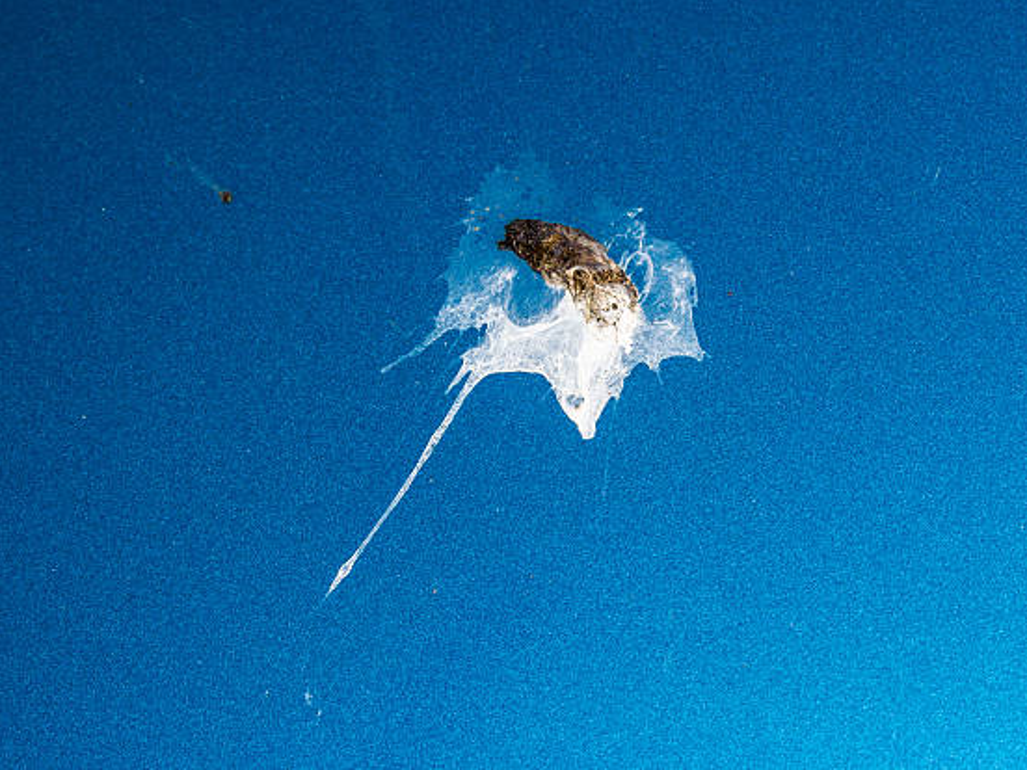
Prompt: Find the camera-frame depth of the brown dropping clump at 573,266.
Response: 3 inches

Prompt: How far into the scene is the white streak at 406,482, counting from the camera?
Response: 3 inches

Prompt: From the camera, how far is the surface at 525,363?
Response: 3 inches

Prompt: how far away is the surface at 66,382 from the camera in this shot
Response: 3 inches

